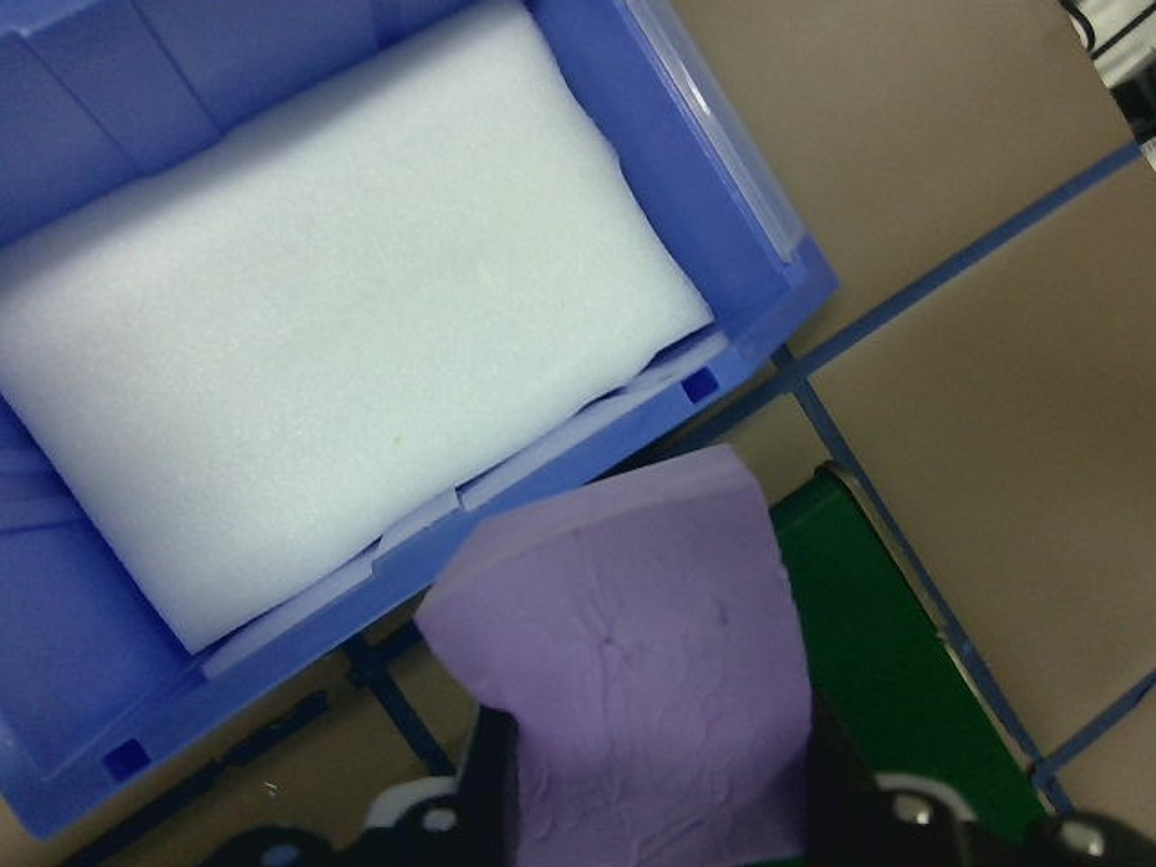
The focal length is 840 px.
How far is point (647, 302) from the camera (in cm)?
36.5
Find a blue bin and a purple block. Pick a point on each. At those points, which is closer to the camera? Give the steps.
Blue bin: pixel (102, 694), depth ≈ 26.7 cm
Purple block: pixel (616, 613), depth ≈ 13.5 cm
Compare the depths: 13.5 < 26.7
Closer: purple block
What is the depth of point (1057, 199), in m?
0.435
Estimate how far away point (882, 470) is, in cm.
41.3
